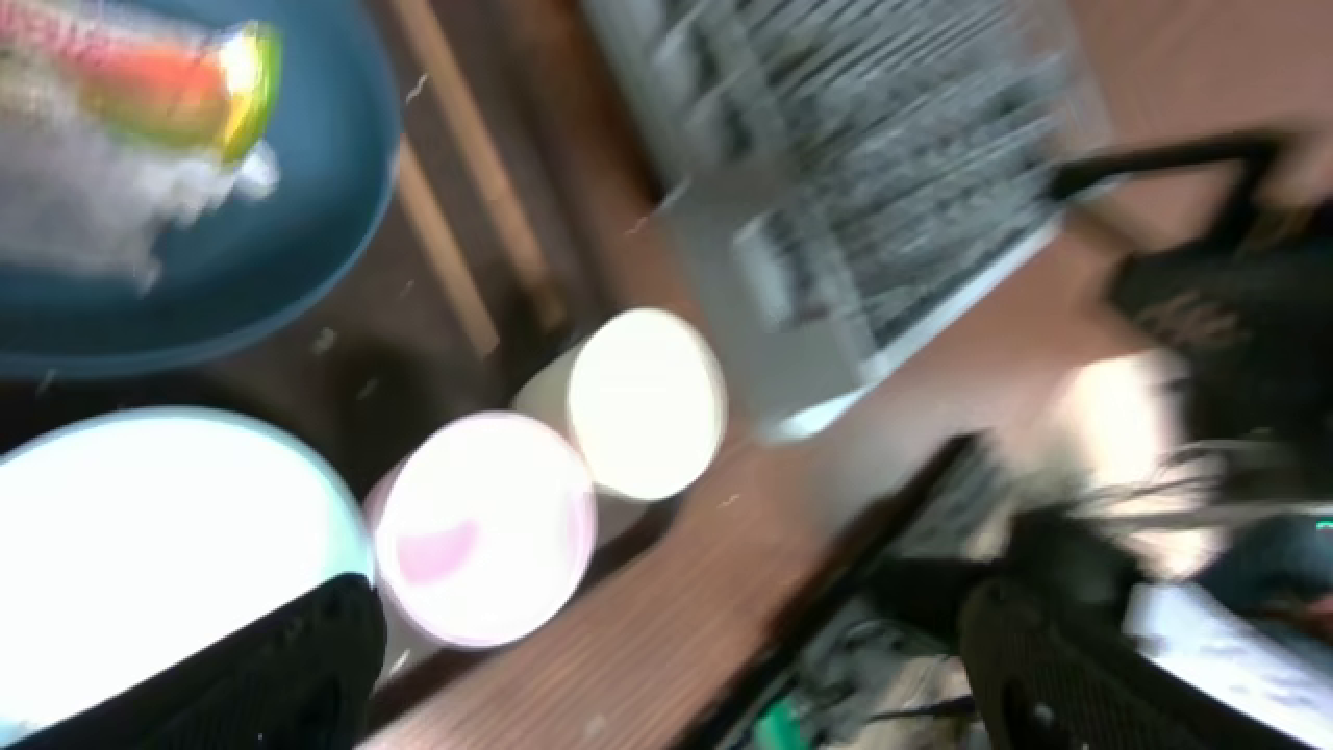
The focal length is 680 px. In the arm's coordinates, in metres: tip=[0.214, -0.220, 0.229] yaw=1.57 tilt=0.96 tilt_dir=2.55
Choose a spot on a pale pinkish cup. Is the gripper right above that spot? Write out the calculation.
Pale pinkish cup: at (484, 507)
Spot straight below the gripper: (308, 587)
Gap right in the image ≈ 0.039 m
Gap up in the image ≈ 0.029 m
Image right, in the arm's axes = (cos(yaw), sin(yaw)) = (cos(1.57), sin(1.57)) = (0.001, 1.000)
Image up, in the arm's axes = (-sin(yaw), cos(yaw)) = (-1.000, 0.001)
Move = gap right × image right + gap up × image up = 0.039 × (0.001, 1.000) + 0.029 × (-1.000, 0.001) = (-0.029, 0.039) m
Target = tip + move = (0.214, -0.220) + (-0.029, 0.039) = (0.185, -0.181) m
Distance to move = √((-0.029)² + 0.039²) = 0.049 m
Lined up (within 0.02 m)? 0.049 ≥ 0.02, so no
